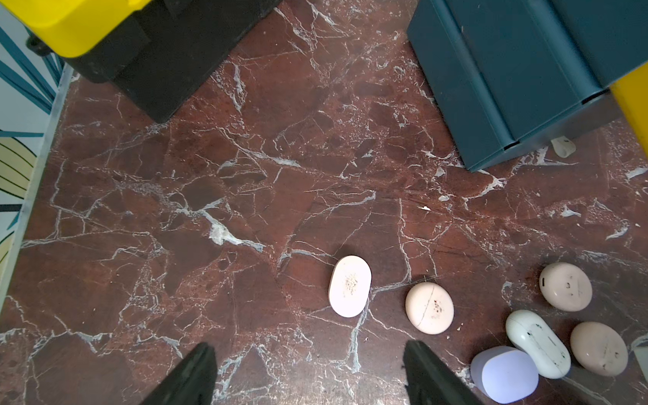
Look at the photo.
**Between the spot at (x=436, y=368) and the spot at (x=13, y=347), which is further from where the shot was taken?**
spot at (x=13, y=347)

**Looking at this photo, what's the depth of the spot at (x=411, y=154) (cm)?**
33.7

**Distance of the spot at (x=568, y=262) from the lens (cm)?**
32.4

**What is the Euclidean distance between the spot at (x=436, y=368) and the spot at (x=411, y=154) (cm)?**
29.0

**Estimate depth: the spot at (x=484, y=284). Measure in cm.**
30.9

